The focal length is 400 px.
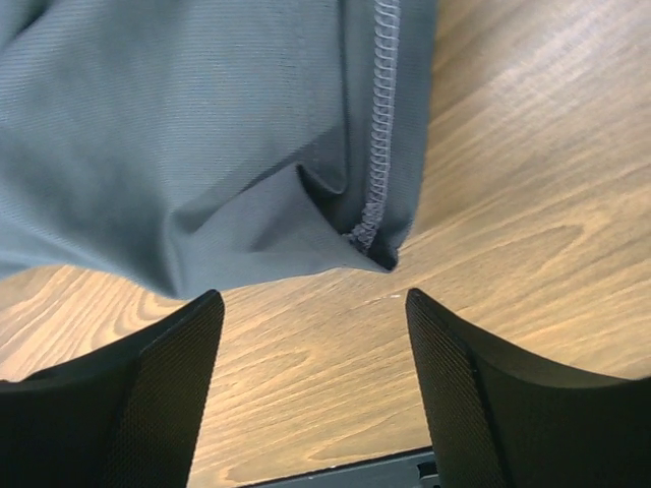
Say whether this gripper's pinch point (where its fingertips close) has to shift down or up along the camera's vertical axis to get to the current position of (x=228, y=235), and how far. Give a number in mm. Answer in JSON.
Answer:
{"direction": "up", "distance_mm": 24}

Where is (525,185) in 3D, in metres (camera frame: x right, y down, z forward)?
(0.074, -0.023, 0.148)

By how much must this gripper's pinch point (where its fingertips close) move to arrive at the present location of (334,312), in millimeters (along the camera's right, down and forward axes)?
(9, 15, 57)

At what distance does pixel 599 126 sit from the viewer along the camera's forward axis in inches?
5.19

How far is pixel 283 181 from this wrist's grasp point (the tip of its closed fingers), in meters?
0.048

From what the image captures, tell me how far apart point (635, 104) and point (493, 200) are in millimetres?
52

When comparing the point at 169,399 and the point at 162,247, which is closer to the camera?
the point at 169,399

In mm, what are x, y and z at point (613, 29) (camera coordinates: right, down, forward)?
(84, -64, 116)

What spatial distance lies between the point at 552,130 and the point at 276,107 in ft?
0.320

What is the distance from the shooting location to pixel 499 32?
0.121m

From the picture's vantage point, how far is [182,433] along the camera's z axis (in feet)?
0.361

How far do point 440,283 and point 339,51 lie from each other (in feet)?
0.352

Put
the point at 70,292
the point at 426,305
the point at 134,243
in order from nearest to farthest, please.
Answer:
the point at 426,305 < the point at 134,243 < the point at 70,292

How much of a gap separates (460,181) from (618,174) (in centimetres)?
5.4

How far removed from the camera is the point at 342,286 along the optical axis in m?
0.194

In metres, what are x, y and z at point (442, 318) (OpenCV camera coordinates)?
(0.032, 0.020, 0.112)

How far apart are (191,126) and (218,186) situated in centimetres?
2.6

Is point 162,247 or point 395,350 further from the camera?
point 395,350

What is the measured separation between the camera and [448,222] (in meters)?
0.163

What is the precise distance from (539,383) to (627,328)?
0.154 meters

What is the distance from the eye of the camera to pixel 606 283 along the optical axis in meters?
0.166

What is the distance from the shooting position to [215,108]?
152 millimetres

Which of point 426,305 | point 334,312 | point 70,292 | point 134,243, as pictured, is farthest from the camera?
point 70,292

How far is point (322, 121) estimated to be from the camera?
0.479ft

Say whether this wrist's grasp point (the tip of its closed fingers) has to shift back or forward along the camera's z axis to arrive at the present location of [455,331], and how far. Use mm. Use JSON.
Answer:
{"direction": "back", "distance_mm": 48}

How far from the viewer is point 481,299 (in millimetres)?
184

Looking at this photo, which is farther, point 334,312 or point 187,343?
point 334,312
